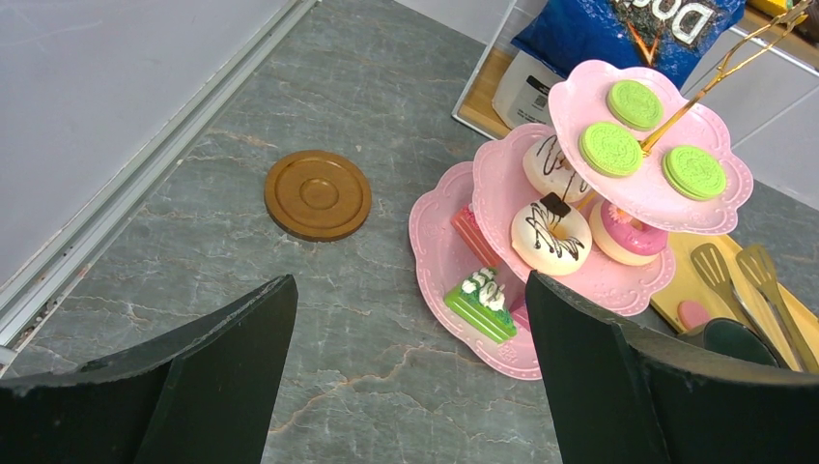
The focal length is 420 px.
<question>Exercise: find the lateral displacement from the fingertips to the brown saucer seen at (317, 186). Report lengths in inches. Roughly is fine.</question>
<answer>left by 4</answer>
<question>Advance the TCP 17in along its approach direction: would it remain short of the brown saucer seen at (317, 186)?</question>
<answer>no</answer>
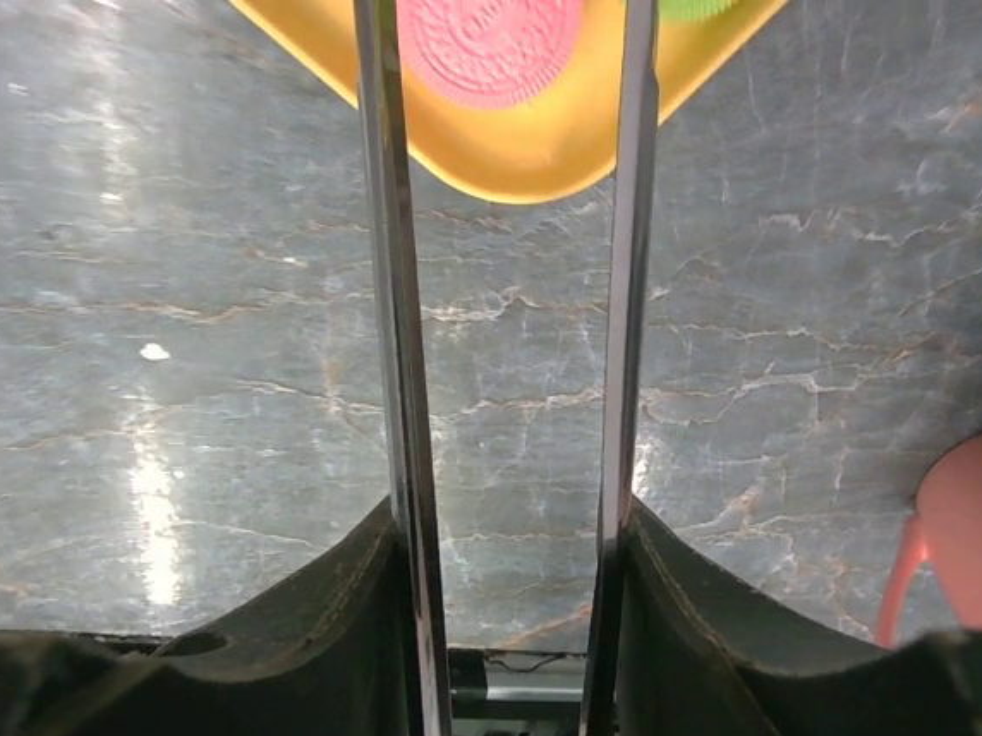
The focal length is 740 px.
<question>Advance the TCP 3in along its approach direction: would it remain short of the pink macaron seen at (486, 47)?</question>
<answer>yes</answer>
